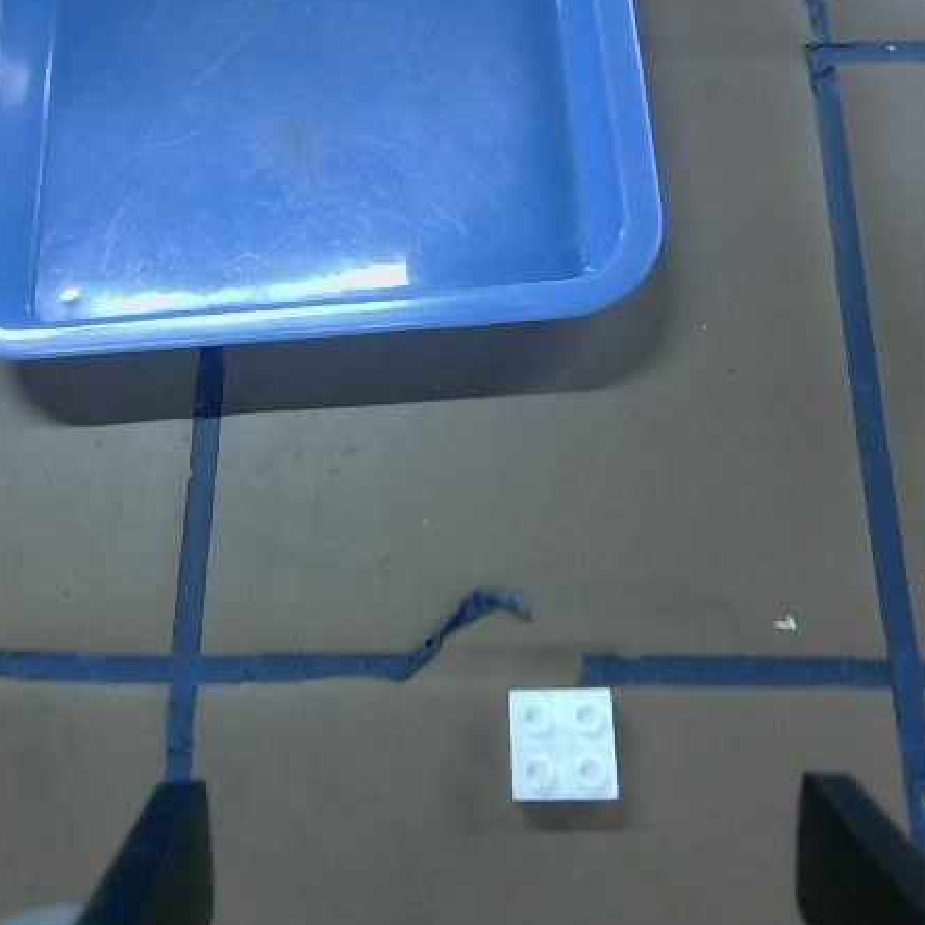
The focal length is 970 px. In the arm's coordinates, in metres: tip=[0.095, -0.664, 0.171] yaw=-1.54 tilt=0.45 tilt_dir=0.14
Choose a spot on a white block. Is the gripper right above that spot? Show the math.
White block: at (563, 753)
Where the gripper would land: (496, 794)
Gap right in the image ≈ 0.020 m
Gap up in the image ≈ 0.011 m
Image right, in the arm's axes = (cos(yaw), sin(yaw)) = (cos(-1.54), sin(-1.54)) = (0.031, -1.000)
Image up, in the arm's axes = (-sin(yaw), cos(yaw)) = (1.000, 0.031)
Move = gap right × image right + gap up × image up = 0.020 × (0.031, -1.000) + 0.011 × (1.000, 0.031) = (0.012, -0.020) m
New position = tip + move = (0.095, -0.664) + (0.012, -0.020) = (0.107, -0.684) m
Length of the move = √(0.012² + (-0.020)²) = 0.023 m
Lined up (within 0.02 m)? 0.023 ≥ 0.02, so no
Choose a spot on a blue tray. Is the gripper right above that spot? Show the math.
Blue tray: at (217, 148)
Where the gripper would land: (496, 794)
Gap right in the image ≈ -0.104 m
Gap up in the image ≈ 0.250 m
Image right, in the arm's axes = (cos(yaw), sin(yaw)) = (cos(-1.54), sin(-1.54)) = (0.031, -1.000)
Image up, in the arm's axes = (-sin(yaw), cos(yaw)) = (1.000, 0.031)
Move = gap right × image right + gap up × image up = -0.104 × (0.031, -1.000) + 0.250 × (1.000, 0.031) = (0.247, 0.112) m
New position = tip + move = (0.095, -0.664) + (0.247, 0.112) = (0.342, -0.552) m
Length of the move = √(0.247² + 0.112²) = 0.271 m
Lined up (within 0.02 m)? 0.271 ≥ 0.02, so no
